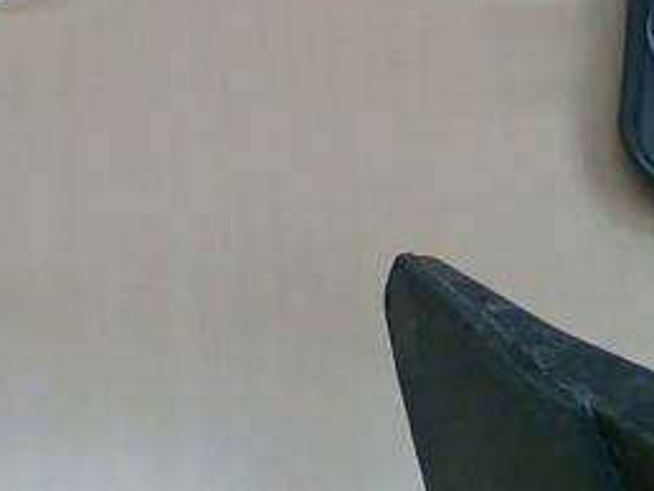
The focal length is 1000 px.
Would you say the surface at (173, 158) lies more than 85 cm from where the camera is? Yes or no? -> No.
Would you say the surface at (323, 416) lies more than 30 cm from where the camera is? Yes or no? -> Yes.
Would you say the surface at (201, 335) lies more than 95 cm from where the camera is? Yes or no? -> No.
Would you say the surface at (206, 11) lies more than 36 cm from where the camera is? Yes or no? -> Yes.
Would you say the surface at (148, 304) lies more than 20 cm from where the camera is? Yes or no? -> Yes.
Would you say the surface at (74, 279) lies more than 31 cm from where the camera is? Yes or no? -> Yes.
